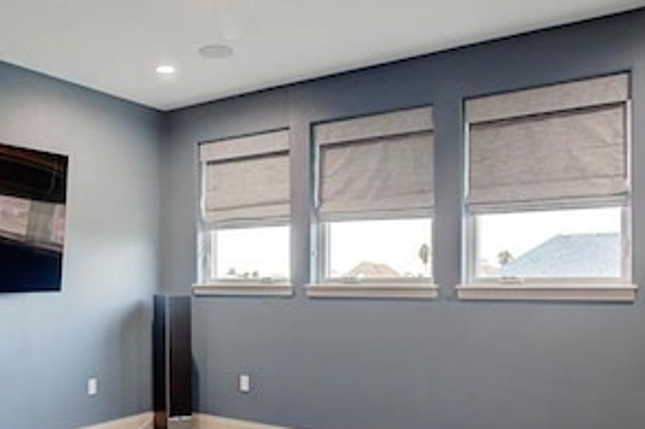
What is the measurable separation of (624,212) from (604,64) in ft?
2.64

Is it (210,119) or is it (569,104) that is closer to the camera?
(569,104)

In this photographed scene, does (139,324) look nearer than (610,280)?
No

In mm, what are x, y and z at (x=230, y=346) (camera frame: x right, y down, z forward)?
(-727, 1030, 5045)

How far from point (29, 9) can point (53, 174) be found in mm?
1151

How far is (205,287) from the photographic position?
17.0 ft

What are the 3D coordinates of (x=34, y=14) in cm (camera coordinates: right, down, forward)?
(-153, -106, 342)

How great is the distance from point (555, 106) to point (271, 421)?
9.02 feet

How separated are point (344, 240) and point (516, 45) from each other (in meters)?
1.59

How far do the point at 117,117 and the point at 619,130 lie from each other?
3.30 metres

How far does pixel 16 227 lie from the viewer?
12.9 ft

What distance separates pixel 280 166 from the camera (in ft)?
16.6

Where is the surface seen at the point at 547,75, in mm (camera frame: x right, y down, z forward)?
(1216, -756, 4209)

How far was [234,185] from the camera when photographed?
17.1ft

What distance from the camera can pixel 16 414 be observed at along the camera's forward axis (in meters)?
3.97

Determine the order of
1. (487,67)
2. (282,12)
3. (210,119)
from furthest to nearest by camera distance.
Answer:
(210,119)
(487,67)
(282,12)

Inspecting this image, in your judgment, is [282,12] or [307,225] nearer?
[282,12]

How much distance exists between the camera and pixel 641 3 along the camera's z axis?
3.95 m

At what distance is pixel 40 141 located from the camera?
4332mm

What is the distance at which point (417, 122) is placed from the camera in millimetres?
4549

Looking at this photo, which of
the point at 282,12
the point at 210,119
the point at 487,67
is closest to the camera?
the point at 282,12

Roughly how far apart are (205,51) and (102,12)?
834mm

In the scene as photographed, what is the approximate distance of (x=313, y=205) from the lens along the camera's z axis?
488cm
